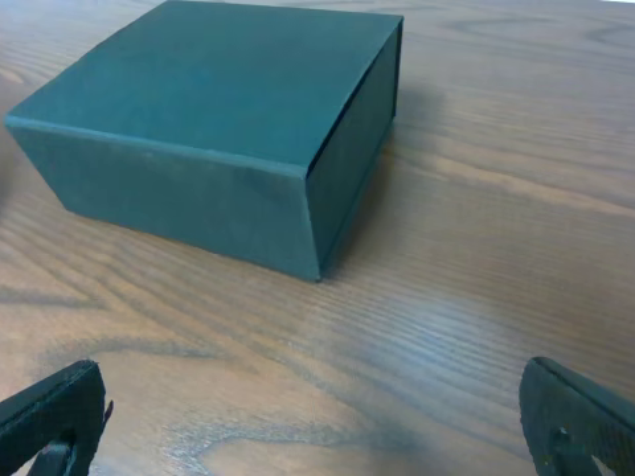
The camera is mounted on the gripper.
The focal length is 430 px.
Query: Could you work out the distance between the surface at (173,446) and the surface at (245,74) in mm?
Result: 206
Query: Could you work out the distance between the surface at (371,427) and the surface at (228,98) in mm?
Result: 187
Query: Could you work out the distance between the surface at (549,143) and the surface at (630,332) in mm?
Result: 158
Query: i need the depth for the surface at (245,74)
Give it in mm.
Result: 254
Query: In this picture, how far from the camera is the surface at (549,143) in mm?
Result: 330
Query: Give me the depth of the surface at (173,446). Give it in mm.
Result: 206
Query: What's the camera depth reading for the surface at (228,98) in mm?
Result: 237
